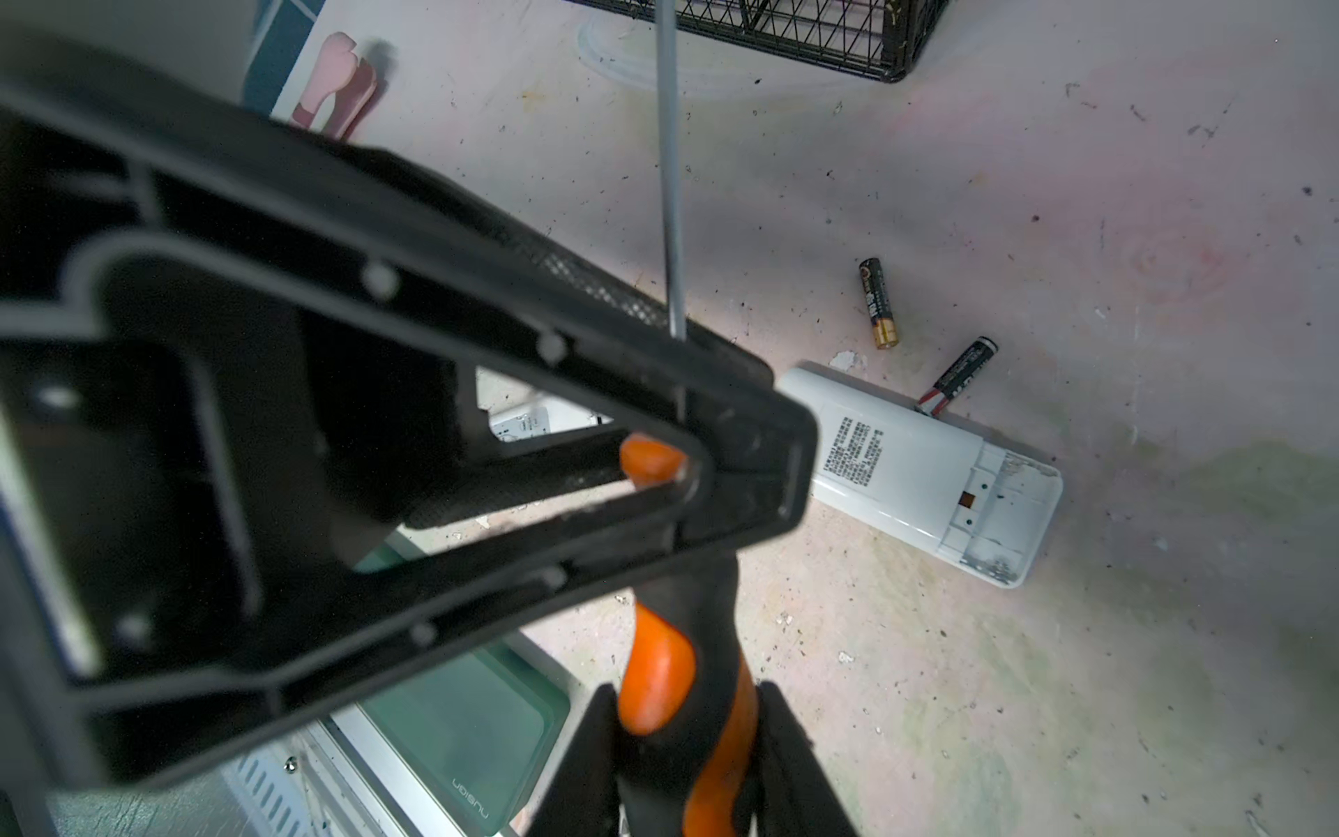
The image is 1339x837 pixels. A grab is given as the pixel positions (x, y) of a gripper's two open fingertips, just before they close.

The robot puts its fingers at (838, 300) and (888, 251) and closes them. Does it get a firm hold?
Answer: Yes

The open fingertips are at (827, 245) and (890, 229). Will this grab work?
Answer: No

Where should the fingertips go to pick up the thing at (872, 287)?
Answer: [[845, 316], [909, 297]]

